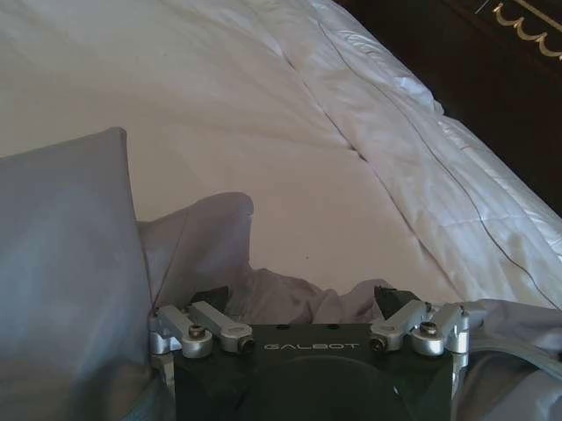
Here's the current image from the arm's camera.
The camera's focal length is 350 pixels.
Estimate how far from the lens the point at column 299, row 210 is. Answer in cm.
38 cm
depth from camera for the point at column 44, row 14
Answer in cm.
34 cm
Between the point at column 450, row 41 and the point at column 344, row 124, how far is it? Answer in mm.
1250 mm
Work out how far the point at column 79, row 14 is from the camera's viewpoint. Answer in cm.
38 cm
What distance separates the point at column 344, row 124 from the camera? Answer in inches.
25 in
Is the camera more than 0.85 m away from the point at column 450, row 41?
Yep
